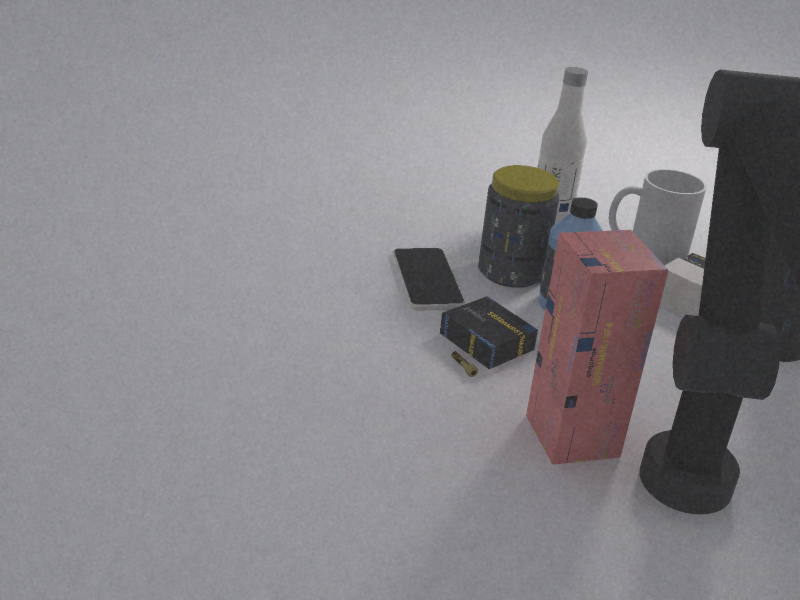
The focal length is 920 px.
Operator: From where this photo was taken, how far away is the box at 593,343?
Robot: 813 mm
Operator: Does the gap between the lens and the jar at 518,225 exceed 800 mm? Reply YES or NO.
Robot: YES
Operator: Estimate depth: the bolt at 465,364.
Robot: 999 mm
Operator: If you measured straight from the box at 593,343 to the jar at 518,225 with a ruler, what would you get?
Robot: 330 mm
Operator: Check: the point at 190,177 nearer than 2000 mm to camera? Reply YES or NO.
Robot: YES
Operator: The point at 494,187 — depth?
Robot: 1123 mm
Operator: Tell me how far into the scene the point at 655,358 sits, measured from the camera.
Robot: 1053 mm
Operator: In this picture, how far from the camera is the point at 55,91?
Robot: 1646 mm
